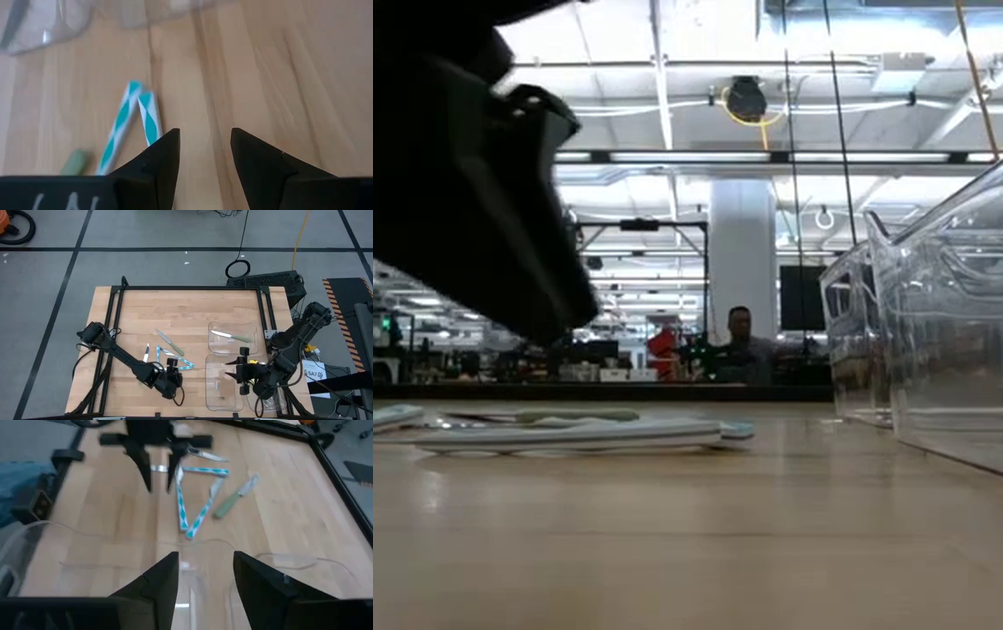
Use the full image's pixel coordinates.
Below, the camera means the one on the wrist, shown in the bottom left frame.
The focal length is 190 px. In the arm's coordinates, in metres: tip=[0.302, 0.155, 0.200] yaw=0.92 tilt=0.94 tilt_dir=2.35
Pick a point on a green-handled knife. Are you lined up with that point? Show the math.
Green-handled knife: at (234, 498)
Where the gripper would land if lowered vertically: (168, 612)
Offset right in the picture ≈ 0.140 m
Offset up in the picture ≈ 0.246 m
Picture right, in the arm's axes = (cos(yaw), sin(yaw)) = (cos(0.92), sin(0.92)) = (0.606, 0.796)
Picture up, in the arm's axes = (-sin(yaw), cos(yaw)) = (-0.796, 0.606)
Move = offset right × picture right + offset up × picture up = 0.140 × (0.606, 0.796) + 0.246 × (-0.796, 0.606) = (-0.111, 0.261) m
Goal = tip + move = (0.302, 0.155) + (-0.111, 0.261) = (0.191, 0.416) m
Distance to move = √((-0.111)² + 0.261²) = 0.284 m
Lined up (within 0.02 m)? 0.284 ≥ 0.02, so no
